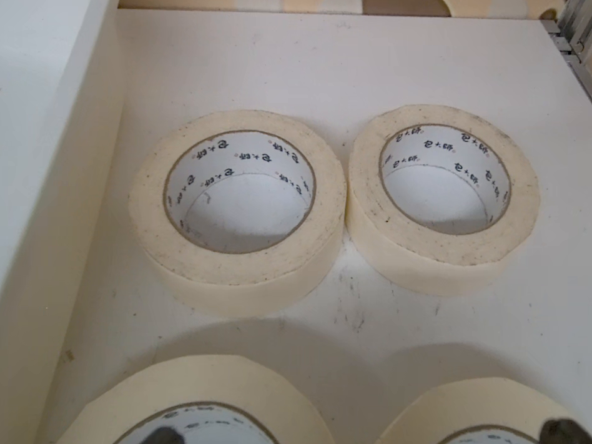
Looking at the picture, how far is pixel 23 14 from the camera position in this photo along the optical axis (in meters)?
0.317

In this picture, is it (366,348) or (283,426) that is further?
(366,348)

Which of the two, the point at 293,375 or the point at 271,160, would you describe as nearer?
the point at 293,375

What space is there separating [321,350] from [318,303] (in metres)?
0.026

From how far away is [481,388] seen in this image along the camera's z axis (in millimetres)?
180

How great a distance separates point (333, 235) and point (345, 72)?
183 millimetres

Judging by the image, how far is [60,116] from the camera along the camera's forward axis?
0.184 m

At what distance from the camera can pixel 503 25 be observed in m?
0.410

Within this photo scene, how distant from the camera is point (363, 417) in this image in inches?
8.18

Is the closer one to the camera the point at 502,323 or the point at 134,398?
the point at 134,398

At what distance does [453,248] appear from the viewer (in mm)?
219

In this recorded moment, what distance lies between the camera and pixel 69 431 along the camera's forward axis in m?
0.177

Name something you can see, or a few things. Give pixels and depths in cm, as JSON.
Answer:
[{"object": "art tape", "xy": [240, 156], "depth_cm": 27.6}]

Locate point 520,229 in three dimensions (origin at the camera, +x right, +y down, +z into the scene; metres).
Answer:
(0.128, 0.004, 0.223)

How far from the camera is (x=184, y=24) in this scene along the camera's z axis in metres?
0.386

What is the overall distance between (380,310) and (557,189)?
17.0 centimetres

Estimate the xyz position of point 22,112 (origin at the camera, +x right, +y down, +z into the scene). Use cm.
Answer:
(-18.0, -6.8, 30.8)

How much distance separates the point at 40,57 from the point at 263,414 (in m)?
0.294
